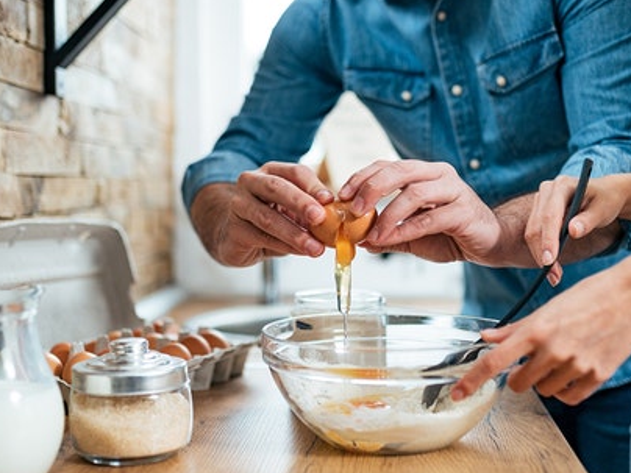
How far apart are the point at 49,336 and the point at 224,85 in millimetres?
1417

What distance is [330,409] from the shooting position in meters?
0.85

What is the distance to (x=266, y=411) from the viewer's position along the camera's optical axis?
3.40 ft

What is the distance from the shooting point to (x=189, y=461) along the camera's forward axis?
33.3 inches

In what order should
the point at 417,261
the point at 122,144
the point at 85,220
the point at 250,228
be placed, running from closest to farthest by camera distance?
1. the point at 250,228
2. the point at 85,220
3. the point at 122,144
4. the point at 417,261

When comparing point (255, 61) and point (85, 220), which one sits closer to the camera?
point (85, 220)

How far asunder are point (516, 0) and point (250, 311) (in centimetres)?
91

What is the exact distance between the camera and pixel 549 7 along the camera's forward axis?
1.31 m

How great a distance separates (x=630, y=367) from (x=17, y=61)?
100 centimetres

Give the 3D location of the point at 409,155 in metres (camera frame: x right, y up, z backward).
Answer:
(0.16, 0.14, -1.51)

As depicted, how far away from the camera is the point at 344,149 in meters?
2.42

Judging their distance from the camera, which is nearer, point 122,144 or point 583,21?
point 583,21

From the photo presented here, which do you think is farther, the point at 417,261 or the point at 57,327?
the point at 417,261

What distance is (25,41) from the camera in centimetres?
128

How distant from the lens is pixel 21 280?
1227mm

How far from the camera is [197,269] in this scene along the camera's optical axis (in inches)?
98.4

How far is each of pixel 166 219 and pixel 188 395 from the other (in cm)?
155

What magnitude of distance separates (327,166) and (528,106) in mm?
1081

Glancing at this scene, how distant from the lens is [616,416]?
1362 millimetres

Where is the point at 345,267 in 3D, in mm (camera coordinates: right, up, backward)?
(34, -35, -1011)

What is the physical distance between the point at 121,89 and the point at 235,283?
0.83 m

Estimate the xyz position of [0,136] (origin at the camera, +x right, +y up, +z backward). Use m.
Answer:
(-0.42, 0.13, -1.21)

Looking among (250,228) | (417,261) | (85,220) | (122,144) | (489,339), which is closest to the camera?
(489,339)
